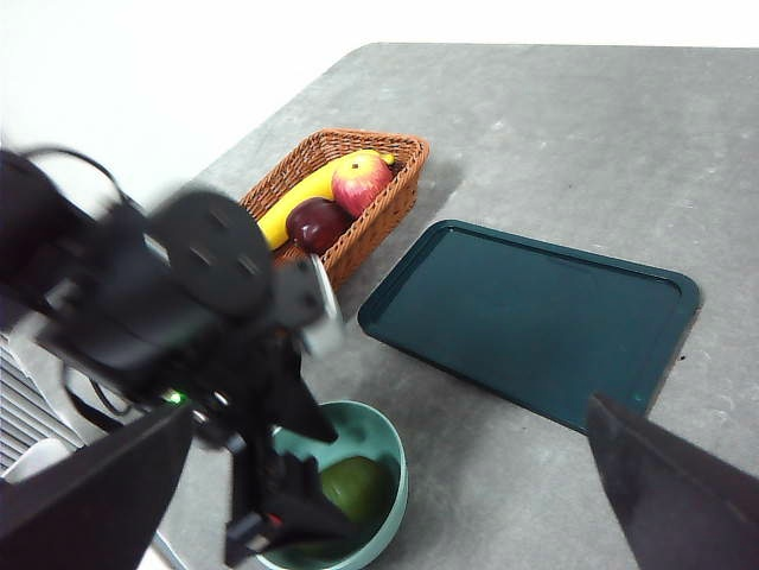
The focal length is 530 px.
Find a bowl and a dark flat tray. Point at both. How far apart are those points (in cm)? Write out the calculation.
Bowl: at (387, 447), depth ≈ 39.3 cm
Dark flat tray: at (533, 314), depth ≈ 46.6 cm
Offset in the image plane ≈ 15.8 cm
Depth offset = 46.6 - 39.3 = 7.3 cm
Total distance = sqrt(offset in the image plane^2 + depth offset^2) = sqrt(15.8^2 + 7.3^2) = 17.4 cm
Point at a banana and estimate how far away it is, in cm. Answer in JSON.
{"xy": [311, 190], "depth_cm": 61.8}
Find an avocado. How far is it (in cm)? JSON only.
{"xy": [357, 488], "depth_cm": 36.3}
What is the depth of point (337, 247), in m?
0.52
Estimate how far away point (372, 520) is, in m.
0.37
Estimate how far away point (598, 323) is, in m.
0.44
